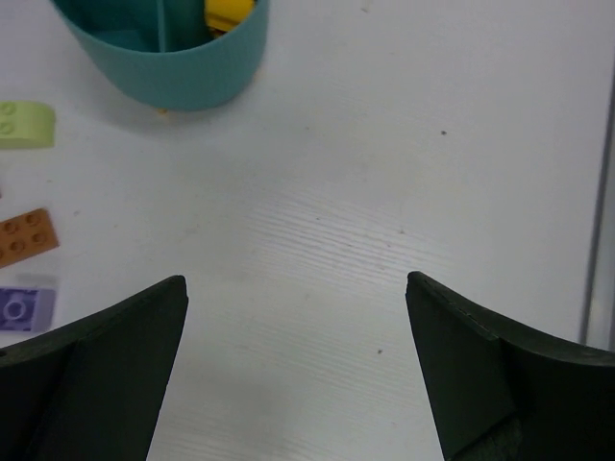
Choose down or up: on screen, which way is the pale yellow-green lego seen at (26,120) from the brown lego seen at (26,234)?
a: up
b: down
a: up
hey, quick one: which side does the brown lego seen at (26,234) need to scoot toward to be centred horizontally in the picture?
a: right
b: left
a: right
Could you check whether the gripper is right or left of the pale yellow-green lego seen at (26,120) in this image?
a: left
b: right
b: right
